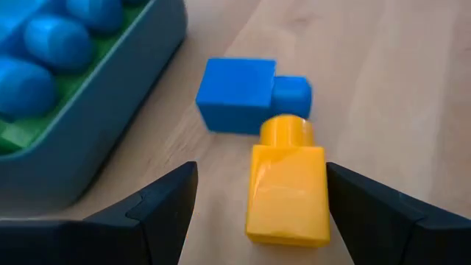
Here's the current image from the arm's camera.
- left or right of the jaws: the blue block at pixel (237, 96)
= left
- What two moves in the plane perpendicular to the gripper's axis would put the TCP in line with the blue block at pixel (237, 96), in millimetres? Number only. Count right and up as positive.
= [-10, 32]
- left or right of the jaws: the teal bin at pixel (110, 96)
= left
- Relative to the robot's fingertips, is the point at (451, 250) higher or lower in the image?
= lower
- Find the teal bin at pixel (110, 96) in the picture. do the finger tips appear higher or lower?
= lower
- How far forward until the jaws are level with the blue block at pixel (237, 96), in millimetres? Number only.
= 25
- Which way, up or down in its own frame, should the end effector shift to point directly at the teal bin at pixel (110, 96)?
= up
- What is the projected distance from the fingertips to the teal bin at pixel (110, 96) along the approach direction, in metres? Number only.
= 0.030
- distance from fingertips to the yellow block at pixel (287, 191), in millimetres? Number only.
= 19
